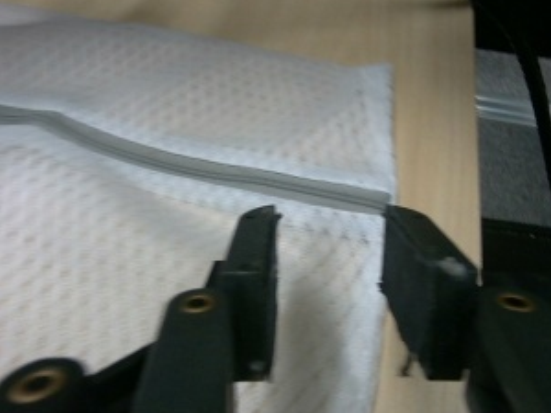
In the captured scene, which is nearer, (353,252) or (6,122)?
(353,252)

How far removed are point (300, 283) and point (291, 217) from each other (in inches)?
1.09

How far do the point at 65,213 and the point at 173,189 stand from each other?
0.135ft

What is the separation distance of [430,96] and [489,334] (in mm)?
161

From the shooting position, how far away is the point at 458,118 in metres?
0.186

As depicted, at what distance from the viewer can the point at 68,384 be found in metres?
0.056

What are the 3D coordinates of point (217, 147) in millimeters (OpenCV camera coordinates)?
(-25, -25, 175)

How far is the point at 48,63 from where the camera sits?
20.5 cm

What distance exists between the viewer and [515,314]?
61 mm

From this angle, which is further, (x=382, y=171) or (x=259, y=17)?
(x=259, y=17)

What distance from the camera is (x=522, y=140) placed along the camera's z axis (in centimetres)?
113.2

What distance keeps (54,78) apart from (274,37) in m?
0.113

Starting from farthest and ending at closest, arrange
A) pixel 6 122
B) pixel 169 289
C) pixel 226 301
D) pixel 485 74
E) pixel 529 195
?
1. pixel 485 74
2. pixel 529 195
3. pixel 6 122
4. pixel 169 289
5. pixel 226 301

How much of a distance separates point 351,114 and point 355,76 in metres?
0.028

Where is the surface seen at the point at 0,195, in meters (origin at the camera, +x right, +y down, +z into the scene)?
(-0.107, -0.004, 0.162)

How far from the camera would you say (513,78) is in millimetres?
1292

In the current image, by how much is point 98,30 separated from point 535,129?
1297 mm

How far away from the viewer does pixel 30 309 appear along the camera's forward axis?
137 millimetres

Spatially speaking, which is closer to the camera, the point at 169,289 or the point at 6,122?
the point at 169,289

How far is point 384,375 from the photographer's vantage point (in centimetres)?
12.3

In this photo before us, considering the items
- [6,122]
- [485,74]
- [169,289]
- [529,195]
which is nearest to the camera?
[169,289]

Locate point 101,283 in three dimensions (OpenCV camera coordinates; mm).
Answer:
(-60, 27, 141)

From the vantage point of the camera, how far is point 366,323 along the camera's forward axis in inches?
5.20
